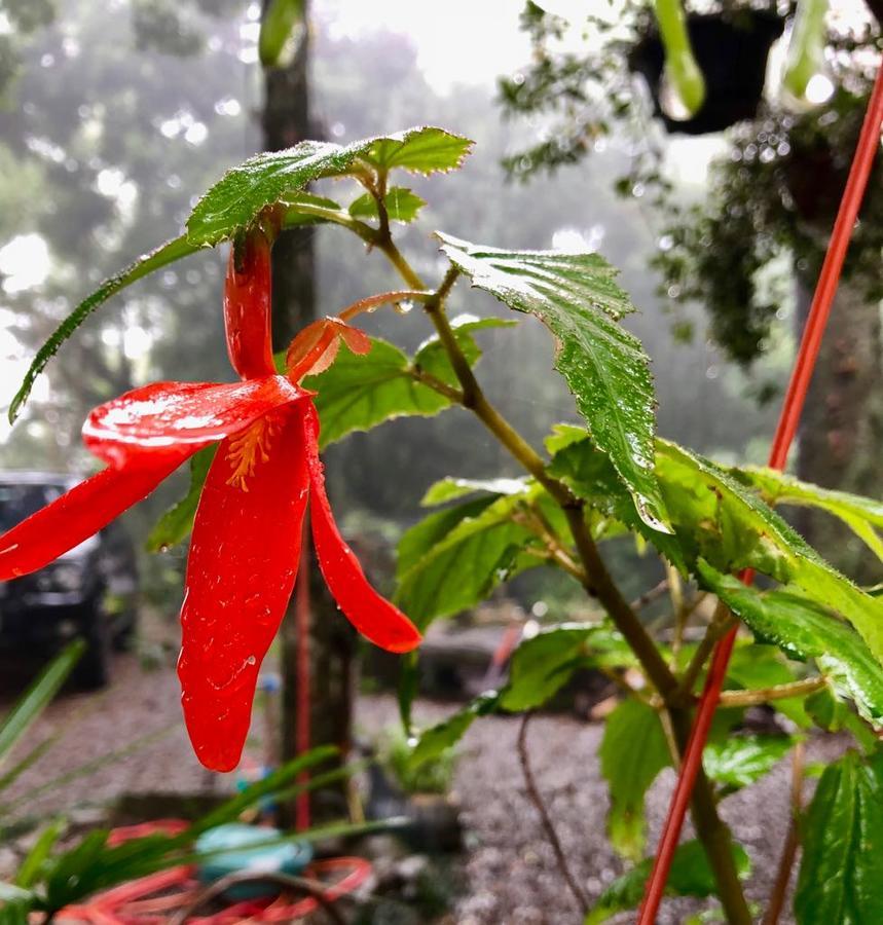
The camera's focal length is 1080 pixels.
Which is closer to the camera if you compare the drooping red petal seen at column 240, row 582 and the green plant stem seen at column 772, row 693? The drooping red petal, by the look of it.
what depth is the surface at column 246, row 612 at
Report lengths in meters. It's about 0.154 m away.
Guess how far the green leaf seen at column 584, row 349 is from the lens. Report lengths in meters. 0.158 m from the camera.
